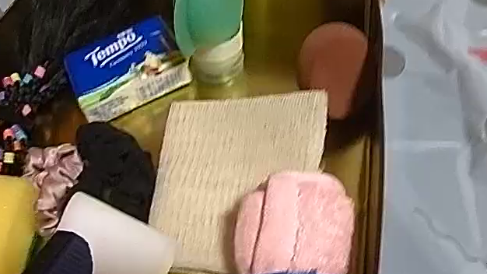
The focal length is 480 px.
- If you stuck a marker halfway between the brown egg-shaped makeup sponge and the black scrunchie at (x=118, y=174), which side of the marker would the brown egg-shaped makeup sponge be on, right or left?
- Right
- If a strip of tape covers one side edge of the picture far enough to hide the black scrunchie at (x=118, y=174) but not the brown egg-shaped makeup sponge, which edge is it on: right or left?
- Left
